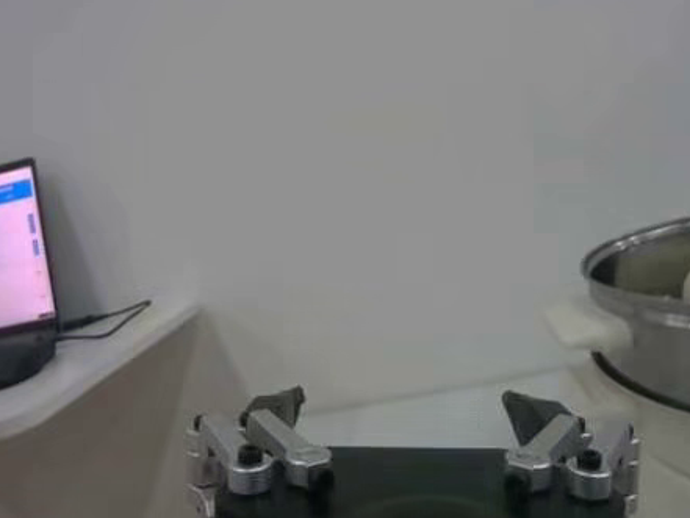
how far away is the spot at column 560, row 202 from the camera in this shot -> 661mm.
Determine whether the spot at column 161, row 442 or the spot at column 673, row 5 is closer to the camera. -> The spot at column 673, row 5.
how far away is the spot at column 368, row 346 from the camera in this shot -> 751mm.
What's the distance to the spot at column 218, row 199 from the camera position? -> 755mm.
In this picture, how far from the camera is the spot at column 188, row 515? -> 879mm.
